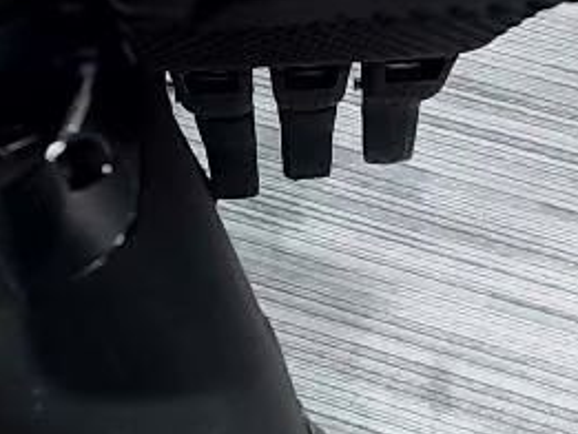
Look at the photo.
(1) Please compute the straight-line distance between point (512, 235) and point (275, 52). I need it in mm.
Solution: 597 mm
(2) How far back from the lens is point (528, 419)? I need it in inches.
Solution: 23.3 in
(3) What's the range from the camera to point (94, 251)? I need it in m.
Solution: 0.065 m
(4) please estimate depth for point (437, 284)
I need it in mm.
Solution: 619 mm
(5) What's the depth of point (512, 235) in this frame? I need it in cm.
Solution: 63.0 cm
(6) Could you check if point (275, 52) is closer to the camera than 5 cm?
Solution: no
